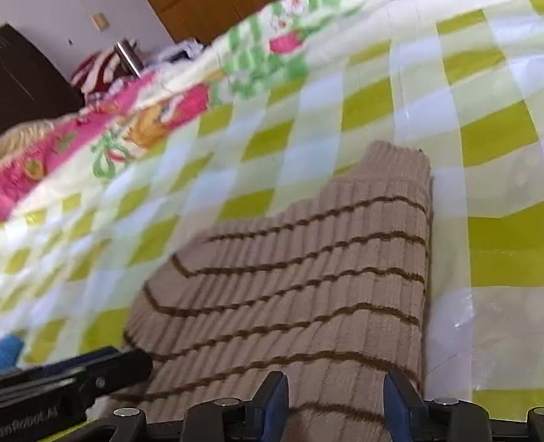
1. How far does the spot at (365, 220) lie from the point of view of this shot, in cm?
22.4 cm
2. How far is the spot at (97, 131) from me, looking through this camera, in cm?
118.1 cm
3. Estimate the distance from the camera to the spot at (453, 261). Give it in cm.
22.3 cm
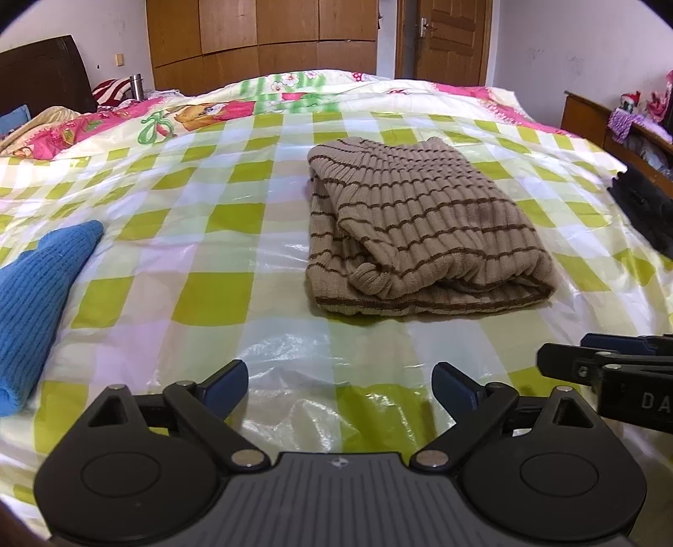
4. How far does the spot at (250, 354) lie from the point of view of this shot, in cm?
18.1 cm
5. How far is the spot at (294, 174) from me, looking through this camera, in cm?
36.6 cm
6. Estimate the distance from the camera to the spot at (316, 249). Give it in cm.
25.1 cm
